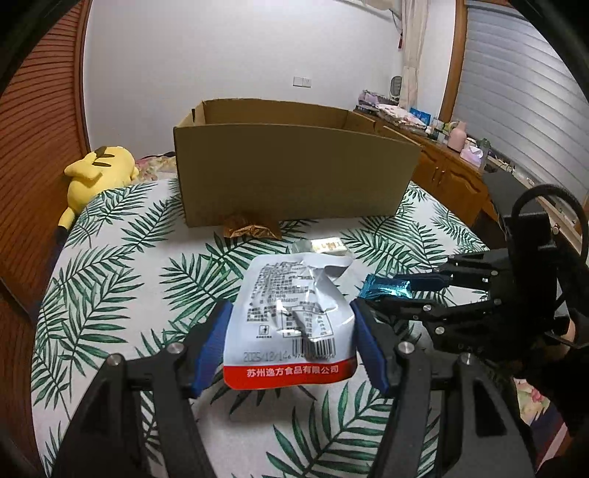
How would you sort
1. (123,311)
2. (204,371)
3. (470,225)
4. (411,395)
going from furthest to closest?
(470,225) → (123,311) → (204,371) → (411,395)

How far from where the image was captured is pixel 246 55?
52.61 inches

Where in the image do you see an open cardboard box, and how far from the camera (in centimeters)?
(295, 177), 24.7 centimeters

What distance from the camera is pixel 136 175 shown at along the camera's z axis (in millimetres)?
836

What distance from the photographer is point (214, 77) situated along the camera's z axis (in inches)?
54.61

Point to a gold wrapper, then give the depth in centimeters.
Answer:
[250,230], 25.0 centimeters

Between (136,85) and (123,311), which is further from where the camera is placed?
(136,85)

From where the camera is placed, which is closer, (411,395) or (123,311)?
(411,395)

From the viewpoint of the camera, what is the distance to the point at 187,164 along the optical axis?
0.202m

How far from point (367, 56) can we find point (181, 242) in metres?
2.451

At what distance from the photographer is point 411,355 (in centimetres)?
6.9

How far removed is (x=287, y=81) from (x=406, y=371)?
7.031 feet

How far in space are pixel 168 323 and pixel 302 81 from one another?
214.0 cm

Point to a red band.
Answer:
[291,373]

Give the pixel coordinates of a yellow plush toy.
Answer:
[95, 169]

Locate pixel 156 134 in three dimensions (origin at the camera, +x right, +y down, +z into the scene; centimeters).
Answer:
(-116.9, -94.1, 152.0)

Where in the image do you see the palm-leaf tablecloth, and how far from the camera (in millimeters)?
(110, 294), 166 millimeters

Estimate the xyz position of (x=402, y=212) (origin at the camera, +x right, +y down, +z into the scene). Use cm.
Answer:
(19.1, -5.5, 35.8)

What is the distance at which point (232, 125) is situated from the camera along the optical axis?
0.187m

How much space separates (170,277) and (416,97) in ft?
7.704

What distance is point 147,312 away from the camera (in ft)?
0.538

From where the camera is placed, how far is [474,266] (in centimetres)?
17.1
